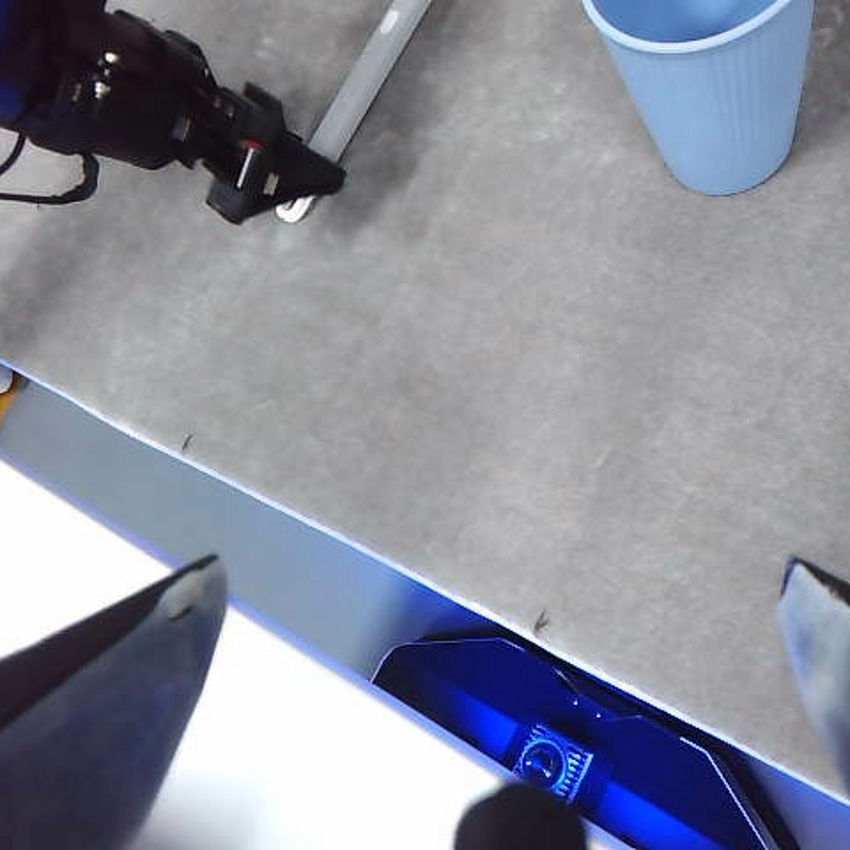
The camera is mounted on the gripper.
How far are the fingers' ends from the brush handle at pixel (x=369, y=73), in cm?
I estimate 38.9 cm.

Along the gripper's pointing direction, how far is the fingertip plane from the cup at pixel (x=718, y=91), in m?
The cup at pixel (x=718, y=91) is 0.190 m ahead.

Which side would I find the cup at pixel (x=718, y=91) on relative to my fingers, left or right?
From what I can see, right.

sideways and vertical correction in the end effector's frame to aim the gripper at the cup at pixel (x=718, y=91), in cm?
You'd move 7.4 cm right and 7.9 cm up.

